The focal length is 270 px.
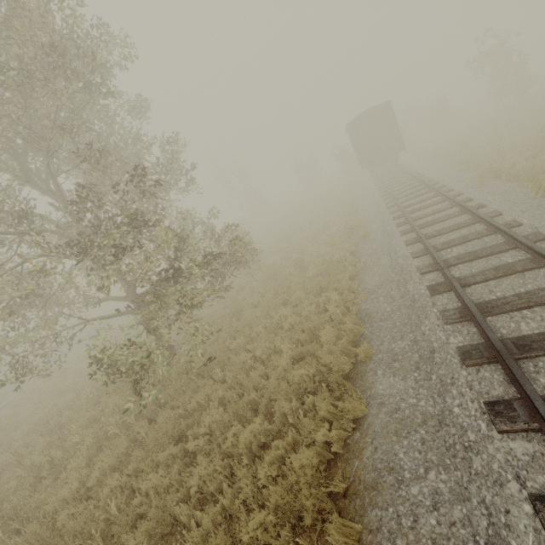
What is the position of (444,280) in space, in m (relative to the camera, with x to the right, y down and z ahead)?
(3.78, 0.18, 6.01)

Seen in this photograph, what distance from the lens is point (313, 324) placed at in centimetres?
736

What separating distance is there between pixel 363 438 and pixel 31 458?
30.5 ft

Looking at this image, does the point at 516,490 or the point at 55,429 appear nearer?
the point at 516,490

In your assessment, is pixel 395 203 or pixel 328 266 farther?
pixel 395 203

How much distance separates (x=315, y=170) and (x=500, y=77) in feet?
74.3

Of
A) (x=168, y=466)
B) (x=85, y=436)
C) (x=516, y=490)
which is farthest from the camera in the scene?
(x=85, y=436)

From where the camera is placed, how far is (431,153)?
21.3m

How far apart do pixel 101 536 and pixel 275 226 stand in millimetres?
23220

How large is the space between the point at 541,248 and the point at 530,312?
172 centimetres

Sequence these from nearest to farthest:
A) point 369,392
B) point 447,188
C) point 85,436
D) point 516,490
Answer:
point 516,490, point 369,392, point 85,436, point 447,188

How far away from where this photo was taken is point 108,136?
8812 millimetres

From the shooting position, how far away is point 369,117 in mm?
20688

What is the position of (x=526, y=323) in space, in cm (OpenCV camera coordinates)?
(391, 78, 420)

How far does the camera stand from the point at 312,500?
348 cm

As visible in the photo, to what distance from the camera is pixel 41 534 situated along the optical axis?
17.2ft

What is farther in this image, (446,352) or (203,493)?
(203,493)

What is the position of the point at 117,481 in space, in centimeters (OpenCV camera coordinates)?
(-321, 432, 563)
